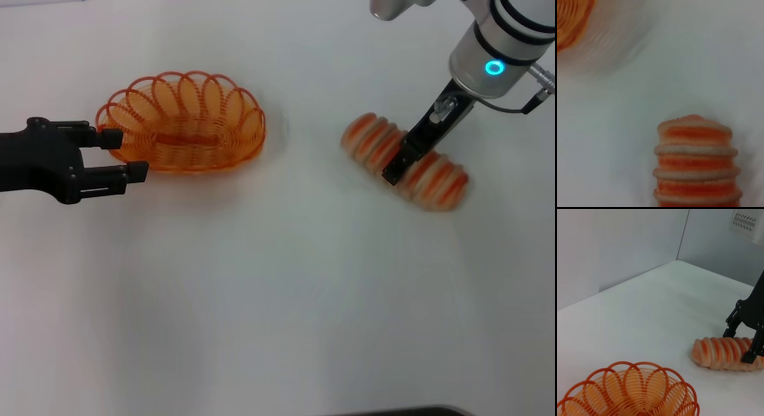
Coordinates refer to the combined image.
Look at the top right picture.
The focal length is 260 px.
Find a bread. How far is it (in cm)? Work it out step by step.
Pixel: (696, 166)
Endpoints: (657, 160), (733, 160)
Apparent size = 733 − 657 = 76 px
True size ≈ 5.2 cm
Distance = focal length × true size ÷ apparent size = 260 × 5.2 ÷ 76 = 17.8 cm
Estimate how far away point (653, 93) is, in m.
0.220
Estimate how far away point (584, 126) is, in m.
0.218
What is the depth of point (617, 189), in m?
0.208
